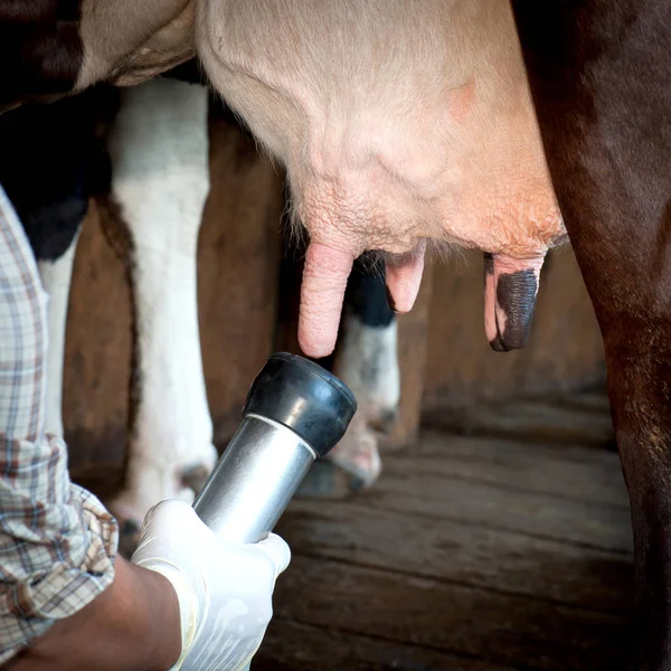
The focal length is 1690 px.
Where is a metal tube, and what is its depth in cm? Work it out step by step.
Position in the image: (254, 480)
Edge pixels: (217, 535), (289, 428)
Apparent span = √((289 − 217)² + (535 − 428)²) = 129 px
Physical span ≈ 7.1 cm
Distance from the camera = focal length × physical span ÷ apparent span = 1690 × 7.1 ÷ 129 = 93.0 cm
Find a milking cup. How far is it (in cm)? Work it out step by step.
Position in the image: (274, 446)
Edge pixels: (218, 536), (321, 368)
Apparent span = √((321 − 218)² + (536 − 368)²) = 197 px
Physical span ≈ 10.9 cm
Distance from the camera = focal length × physical span ÷ apparent span = 1690 × 10.9 ÷ 197 = 93.5 cm
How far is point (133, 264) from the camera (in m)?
1.321
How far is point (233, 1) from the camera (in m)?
1.055
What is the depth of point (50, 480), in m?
0.814
